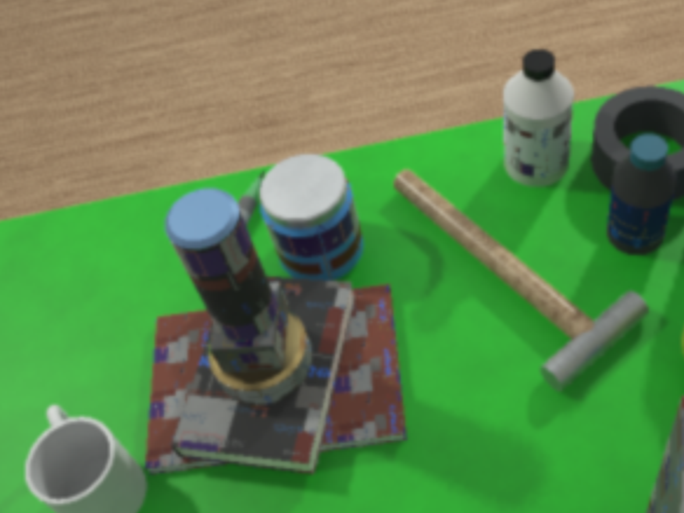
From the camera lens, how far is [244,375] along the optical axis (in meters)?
0.756

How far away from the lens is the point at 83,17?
250.2 cm

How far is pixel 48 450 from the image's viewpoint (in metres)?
0.758

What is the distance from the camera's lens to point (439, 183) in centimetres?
93.2

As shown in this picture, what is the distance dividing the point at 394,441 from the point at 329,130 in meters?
1.412

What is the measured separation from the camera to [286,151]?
6.862ft

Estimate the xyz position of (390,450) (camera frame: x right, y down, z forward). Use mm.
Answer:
(41, 165, 772)

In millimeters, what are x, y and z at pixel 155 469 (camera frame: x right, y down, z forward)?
(-160, 183, 792)

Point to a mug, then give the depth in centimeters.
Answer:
[76,467], 79.9 centimeters

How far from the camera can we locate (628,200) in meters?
0.784

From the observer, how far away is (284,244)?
83.6 centimetres

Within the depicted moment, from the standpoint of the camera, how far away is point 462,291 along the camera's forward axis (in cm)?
85.1

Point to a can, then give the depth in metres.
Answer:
(221, 263), 0.640 metres

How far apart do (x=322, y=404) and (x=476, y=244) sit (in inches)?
8.46
